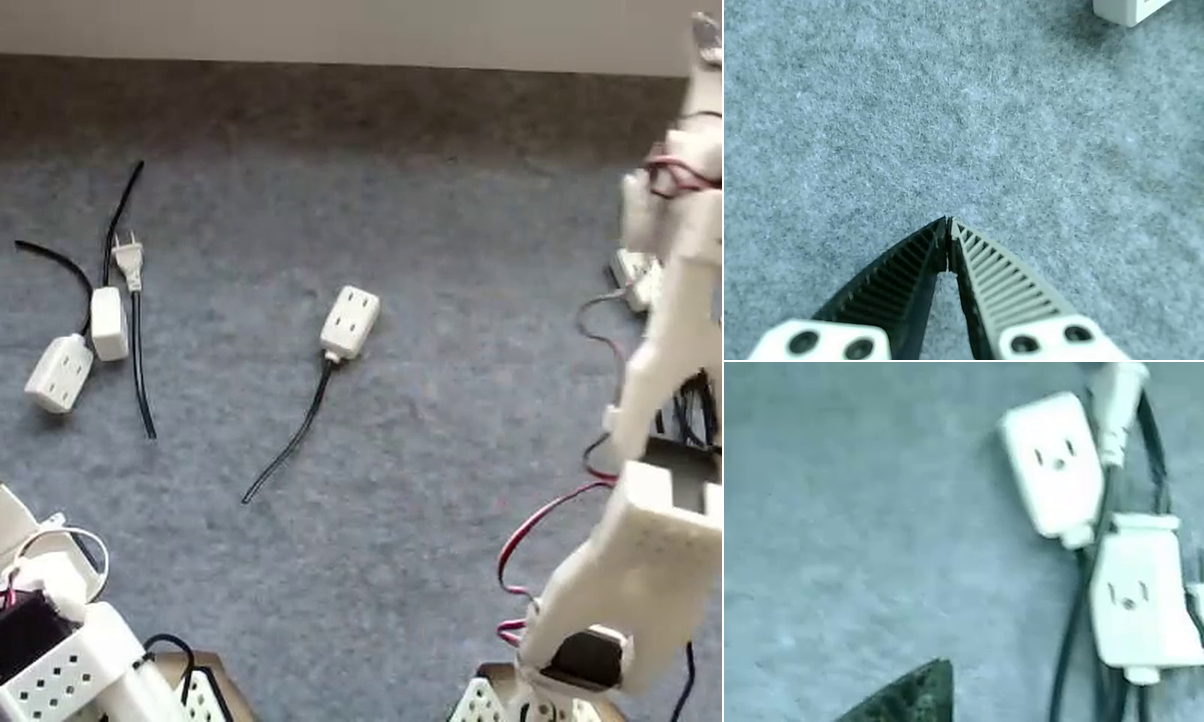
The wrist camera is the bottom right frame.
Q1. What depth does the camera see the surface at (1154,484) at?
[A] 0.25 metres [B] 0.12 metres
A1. [A]

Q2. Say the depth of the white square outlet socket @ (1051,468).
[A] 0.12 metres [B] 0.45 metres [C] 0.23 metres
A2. [C]

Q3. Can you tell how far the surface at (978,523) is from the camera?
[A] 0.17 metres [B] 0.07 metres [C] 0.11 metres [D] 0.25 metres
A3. [D]

